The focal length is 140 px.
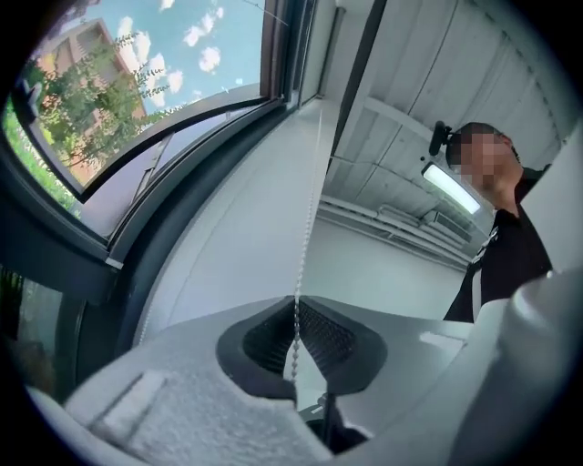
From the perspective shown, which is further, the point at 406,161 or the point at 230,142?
the point at 406,161

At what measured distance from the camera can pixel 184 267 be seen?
0.188 m

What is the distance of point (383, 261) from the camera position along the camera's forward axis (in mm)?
1939

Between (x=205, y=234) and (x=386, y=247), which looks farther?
(x=386, y=247)

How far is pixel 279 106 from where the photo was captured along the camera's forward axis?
0.473 meters

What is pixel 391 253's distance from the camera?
200.3 cm

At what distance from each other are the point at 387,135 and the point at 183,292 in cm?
189.9

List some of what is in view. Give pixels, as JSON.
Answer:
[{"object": "bead chain", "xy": [310, 210]}]

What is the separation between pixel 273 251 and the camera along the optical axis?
21.7 cm

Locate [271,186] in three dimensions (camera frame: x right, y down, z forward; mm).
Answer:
(-43, -97, 288)

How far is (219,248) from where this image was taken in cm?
21.0

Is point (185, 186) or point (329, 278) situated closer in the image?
point (185, 186)

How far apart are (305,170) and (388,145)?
158.7cm

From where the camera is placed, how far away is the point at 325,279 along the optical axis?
1.765 meters

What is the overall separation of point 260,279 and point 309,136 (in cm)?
48.6

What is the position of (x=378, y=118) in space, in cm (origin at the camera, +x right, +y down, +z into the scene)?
(88.0, -114.3, 102.9)

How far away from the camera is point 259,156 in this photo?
1.125 ft

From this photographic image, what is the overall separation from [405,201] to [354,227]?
881 mm
